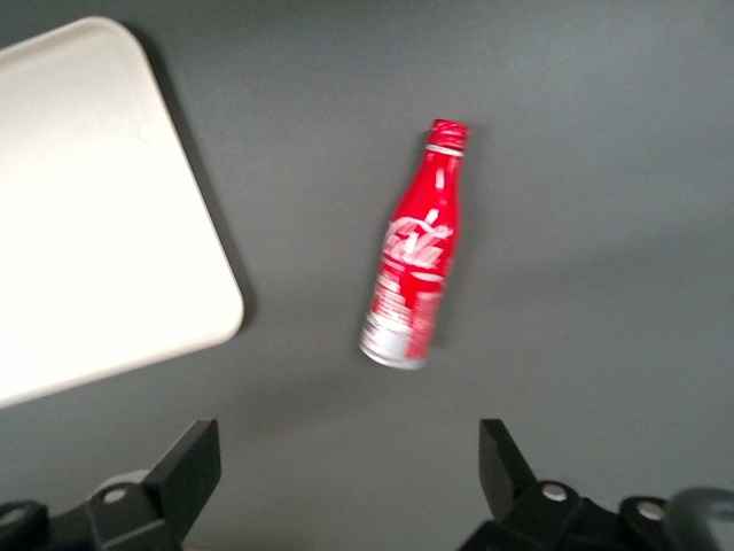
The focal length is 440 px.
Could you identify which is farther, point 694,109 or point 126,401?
point 126,401

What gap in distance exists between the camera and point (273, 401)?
40.5 centimetres

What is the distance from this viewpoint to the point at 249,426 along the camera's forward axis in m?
0.413

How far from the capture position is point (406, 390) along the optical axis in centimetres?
39.8

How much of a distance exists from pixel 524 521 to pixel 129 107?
1.265 ft

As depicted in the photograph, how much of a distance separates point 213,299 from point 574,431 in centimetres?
34.4

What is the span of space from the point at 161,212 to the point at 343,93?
178 mm

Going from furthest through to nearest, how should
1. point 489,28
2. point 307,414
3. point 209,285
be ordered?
point 307,414, point 209,285, point 489,28

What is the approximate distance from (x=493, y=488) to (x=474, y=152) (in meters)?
0.278

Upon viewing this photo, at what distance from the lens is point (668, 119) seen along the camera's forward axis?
33.4cm

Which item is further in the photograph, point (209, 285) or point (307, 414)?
point (307, 414)

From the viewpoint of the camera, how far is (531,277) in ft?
1.206

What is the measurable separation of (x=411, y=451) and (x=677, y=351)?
0.251m

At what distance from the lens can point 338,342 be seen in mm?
388

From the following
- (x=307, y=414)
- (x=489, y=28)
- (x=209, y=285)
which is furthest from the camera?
(x=307, y=414)

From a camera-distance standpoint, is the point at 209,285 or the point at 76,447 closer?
the point at 209,285

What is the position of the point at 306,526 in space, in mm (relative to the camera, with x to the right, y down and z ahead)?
(-66, 251, 440)

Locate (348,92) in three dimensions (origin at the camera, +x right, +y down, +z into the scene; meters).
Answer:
(-0.019, -0.141, 0.337)

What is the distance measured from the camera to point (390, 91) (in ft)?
1.103

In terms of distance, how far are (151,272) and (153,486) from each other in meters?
0.307

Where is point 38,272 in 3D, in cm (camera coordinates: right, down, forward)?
(-29.0, -0.3, 38.1)

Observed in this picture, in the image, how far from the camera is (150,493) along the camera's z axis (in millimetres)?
106

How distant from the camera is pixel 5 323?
39.3 centimetres
